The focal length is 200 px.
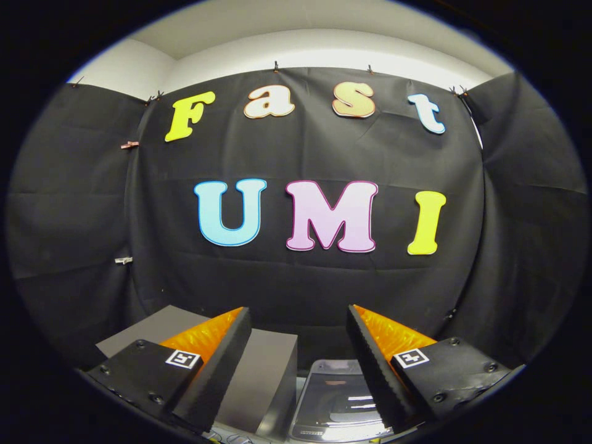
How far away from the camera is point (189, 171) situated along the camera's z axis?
56.8 centimetres

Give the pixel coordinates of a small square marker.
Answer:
(183, 359)

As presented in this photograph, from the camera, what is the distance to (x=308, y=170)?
51.8 cm

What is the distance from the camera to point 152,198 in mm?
597

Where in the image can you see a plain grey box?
(266,369)

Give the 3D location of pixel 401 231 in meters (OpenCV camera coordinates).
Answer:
(0.294, 0.030, 0.501)

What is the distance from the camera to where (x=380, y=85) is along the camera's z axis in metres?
0.459

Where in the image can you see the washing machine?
(333, 401)

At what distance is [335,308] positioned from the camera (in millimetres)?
544

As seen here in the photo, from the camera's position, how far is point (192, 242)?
1.937ft

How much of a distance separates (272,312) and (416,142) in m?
0.759

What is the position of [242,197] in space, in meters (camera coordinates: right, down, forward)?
(-0.155, -0.080, 0.552)

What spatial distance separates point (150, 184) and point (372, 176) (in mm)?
772

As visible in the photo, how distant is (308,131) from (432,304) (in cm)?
75.0

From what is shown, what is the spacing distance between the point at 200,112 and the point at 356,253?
744 millimetres

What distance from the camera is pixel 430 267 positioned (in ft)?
1.623

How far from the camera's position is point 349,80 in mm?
469
